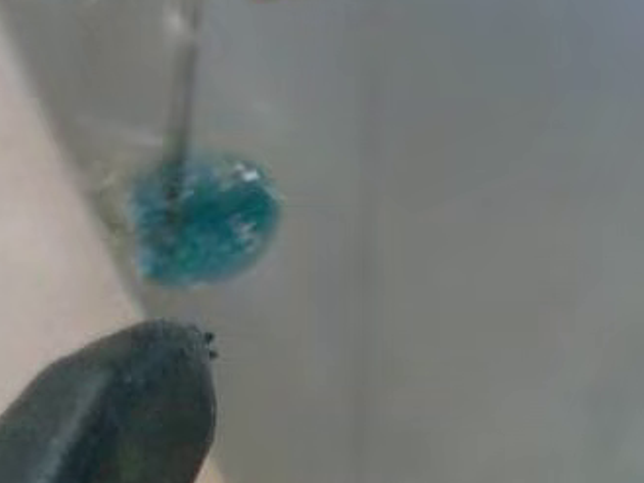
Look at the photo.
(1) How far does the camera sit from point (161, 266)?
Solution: About 387 mm.
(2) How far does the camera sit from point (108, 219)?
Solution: About 375 mm.
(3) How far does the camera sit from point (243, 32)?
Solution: About 358 mm.
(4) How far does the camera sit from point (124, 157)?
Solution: About 366 mm.
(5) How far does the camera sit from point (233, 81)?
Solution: About 365 mm.
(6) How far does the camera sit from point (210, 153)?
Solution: About 374 mm.
